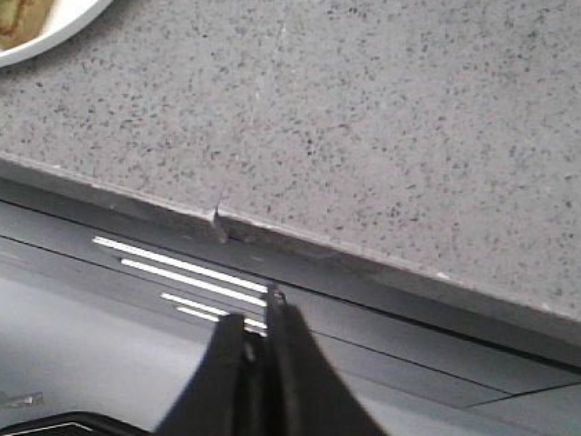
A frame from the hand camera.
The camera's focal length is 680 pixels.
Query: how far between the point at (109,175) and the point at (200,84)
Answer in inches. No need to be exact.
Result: 2
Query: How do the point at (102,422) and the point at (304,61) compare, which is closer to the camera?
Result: point at (304,61)
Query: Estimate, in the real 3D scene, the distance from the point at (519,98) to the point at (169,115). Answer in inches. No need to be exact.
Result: 6
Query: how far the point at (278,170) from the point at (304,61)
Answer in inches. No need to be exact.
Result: 2
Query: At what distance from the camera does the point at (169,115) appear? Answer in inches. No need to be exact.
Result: 12
